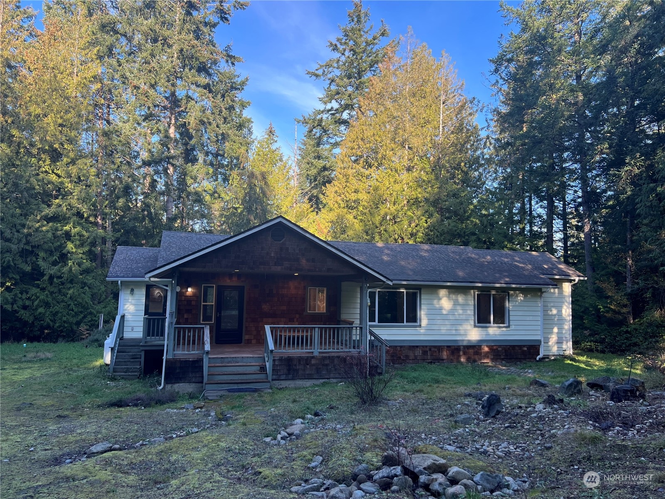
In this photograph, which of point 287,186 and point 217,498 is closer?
point 217,498

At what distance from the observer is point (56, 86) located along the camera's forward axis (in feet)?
78.5

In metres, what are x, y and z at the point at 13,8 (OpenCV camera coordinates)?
(-18.70, -14.12, 25.97)

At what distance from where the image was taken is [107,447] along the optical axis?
651 cm

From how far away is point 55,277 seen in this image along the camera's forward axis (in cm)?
2225

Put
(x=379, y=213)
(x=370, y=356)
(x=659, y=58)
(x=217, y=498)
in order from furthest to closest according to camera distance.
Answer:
1. (x=379, y=213)
2. (x=659, y=58)
3. (x=370, y=356)
4. (x=217, y=498)

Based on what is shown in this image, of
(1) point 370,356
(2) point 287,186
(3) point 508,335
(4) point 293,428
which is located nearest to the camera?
(4) point 293,428

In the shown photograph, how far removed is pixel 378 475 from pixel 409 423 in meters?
2.64

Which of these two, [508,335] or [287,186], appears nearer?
[508,335]

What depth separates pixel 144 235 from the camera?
27938 mm

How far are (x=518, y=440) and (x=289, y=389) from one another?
610 cm

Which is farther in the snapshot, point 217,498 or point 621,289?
point 621,289

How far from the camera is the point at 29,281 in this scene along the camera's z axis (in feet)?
73.5

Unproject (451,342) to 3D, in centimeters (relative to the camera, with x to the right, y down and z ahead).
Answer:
(409, 320, 1520)

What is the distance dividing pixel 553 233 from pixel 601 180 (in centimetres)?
509

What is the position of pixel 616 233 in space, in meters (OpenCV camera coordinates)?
(13.86, -0.76, 21.64)

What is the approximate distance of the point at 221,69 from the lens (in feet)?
115

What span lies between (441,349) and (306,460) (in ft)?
33.3

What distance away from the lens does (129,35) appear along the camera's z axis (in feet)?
103

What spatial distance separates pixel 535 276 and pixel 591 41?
15.7 meters

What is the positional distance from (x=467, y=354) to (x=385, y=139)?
1477 cm

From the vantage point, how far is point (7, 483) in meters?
5.11

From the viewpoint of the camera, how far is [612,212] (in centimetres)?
2164
